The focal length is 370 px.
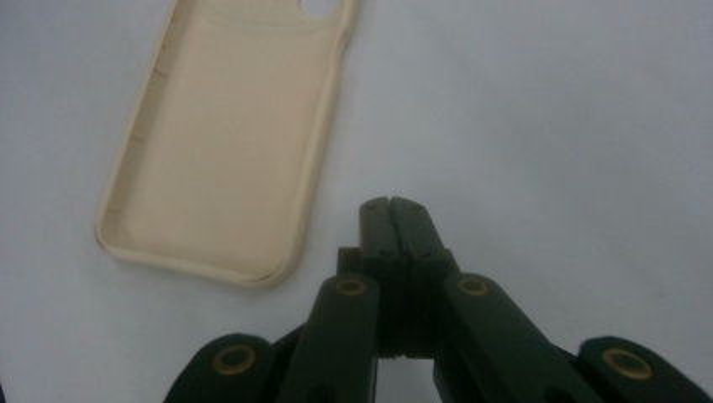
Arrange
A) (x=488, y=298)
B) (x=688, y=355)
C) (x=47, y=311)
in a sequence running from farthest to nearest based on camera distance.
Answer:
(x=47, y=311) → (x=688, y=355) → (x=488, y=298)

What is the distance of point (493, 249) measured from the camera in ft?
0.437

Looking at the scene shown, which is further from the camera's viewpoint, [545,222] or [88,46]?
[88,46]

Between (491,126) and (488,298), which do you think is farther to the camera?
(491,126)

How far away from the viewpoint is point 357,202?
143mm

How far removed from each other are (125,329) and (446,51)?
172 millimetres

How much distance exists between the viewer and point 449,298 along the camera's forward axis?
67mm

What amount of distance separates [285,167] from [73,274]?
98mm

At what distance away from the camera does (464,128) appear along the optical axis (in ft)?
0.476

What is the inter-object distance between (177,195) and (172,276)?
3.3 centimetres

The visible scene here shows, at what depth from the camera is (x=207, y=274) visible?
0.139 metres

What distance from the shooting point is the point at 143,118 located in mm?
159

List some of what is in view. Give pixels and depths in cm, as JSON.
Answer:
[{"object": "case", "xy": [227, 141], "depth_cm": 15.5}]

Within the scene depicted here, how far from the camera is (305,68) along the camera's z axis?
15.9 cm

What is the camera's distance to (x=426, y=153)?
5.69 inches

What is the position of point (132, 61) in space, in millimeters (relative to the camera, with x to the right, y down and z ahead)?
(-105, -66, 171)

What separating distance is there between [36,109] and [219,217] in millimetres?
109

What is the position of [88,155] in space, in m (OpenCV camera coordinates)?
(-0.119, -0.021, 0.162)
